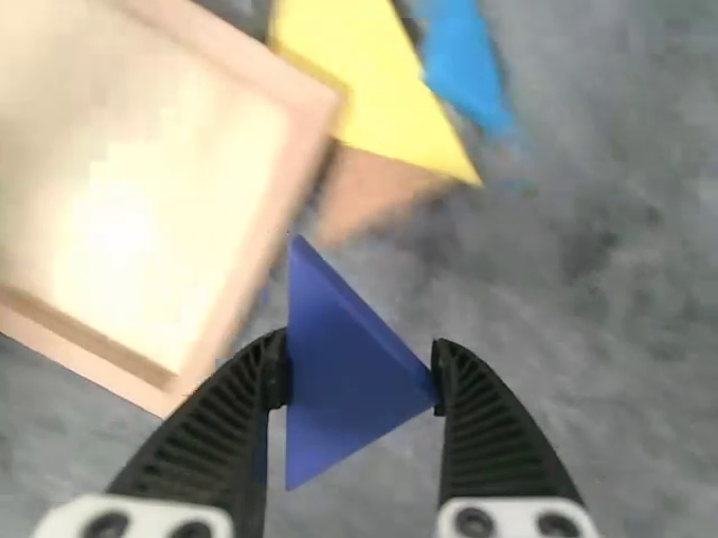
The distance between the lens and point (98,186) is 6.4 inches.
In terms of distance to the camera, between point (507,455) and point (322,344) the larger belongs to point (322,344).
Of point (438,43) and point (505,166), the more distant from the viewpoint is point (505,166).
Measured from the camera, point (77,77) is 6.2 inches away.
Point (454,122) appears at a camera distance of 6.3 inches.
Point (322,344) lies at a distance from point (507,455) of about 1.7 inches.
